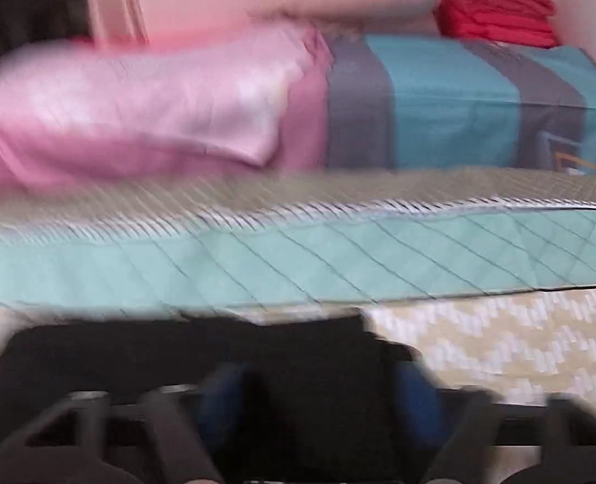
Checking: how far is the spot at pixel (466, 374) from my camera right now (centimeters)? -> 19.0cm
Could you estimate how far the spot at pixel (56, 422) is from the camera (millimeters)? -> 73mm
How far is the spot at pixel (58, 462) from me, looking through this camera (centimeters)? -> 5.5cm
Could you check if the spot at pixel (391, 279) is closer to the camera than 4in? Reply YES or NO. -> NO
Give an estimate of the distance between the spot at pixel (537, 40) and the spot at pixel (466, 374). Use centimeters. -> 115.1cm
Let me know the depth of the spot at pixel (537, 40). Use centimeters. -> 93.2cm
